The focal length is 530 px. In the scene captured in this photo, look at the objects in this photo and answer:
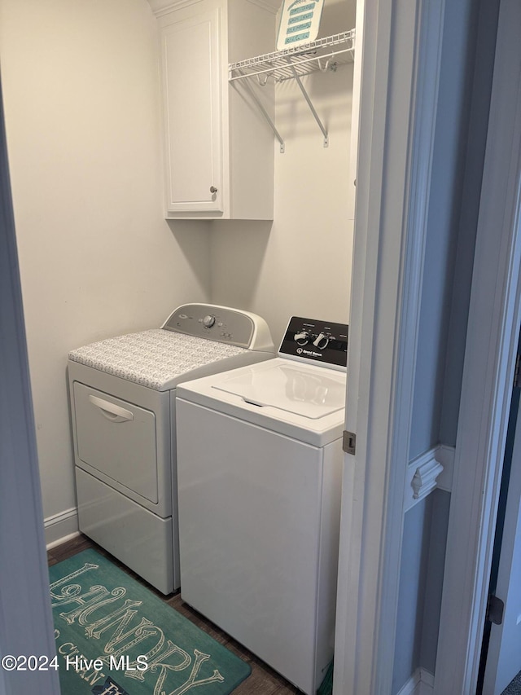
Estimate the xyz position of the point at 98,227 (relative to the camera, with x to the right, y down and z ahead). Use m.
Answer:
(-0.71, -0.53, 2.35)

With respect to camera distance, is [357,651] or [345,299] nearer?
[357,651]

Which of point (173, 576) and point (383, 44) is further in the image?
point (173, 576)

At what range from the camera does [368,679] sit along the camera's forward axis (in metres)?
1.33

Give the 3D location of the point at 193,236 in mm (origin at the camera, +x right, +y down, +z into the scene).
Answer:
(-344, -568, 2742)

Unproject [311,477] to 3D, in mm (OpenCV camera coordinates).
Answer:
(140, 356, 1473)

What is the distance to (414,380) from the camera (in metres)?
1.21

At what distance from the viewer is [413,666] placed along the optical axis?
1.55 meters

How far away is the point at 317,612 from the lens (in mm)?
1542

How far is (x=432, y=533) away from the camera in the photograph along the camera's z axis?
4.82ft

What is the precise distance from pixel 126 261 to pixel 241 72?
955 millimetres

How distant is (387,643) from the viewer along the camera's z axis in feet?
4.35

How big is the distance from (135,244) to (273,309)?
2.37 feet

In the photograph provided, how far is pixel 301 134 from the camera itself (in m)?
2.34

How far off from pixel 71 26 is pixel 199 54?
1.68 ft

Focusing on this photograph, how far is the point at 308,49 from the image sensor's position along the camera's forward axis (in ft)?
6.42

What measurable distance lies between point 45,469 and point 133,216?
1.20 metres

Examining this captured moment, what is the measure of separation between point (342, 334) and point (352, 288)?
88 cm

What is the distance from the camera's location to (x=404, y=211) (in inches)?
41.9

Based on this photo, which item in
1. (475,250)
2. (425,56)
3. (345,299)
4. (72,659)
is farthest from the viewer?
(345,299)

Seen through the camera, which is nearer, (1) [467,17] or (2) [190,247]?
(1) [467,17]

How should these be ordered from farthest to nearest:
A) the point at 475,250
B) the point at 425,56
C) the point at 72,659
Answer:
the point at 72,659, the point at 475,250, the point at 425,56

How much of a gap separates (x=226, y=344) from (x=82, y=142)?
40.9 inches
